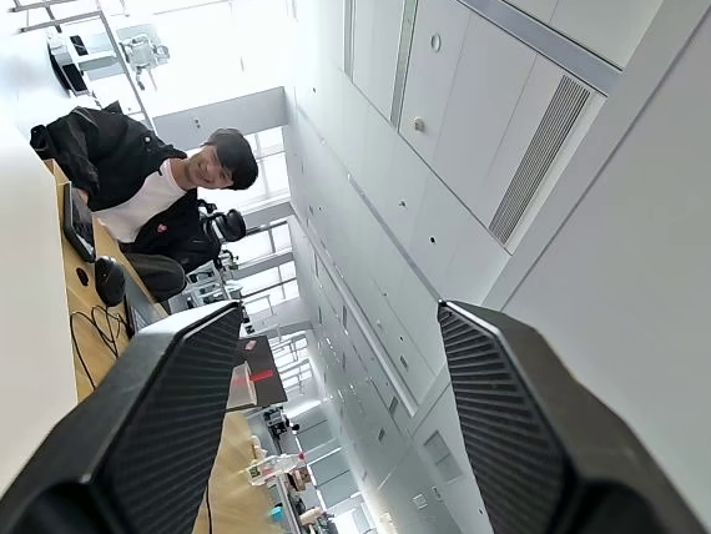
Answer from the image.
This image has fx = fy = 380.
the spot at (x=540, y=176) distance to camera (cm) ... 184.4
the spot at (x=706, y=59) distance to camera (cm) ... 114.1
the spot at (x=554, y=514) distance to camera (cm) ... 5.3
the spot at (x=46, y=322) distance to camera (cm) ... 41.2
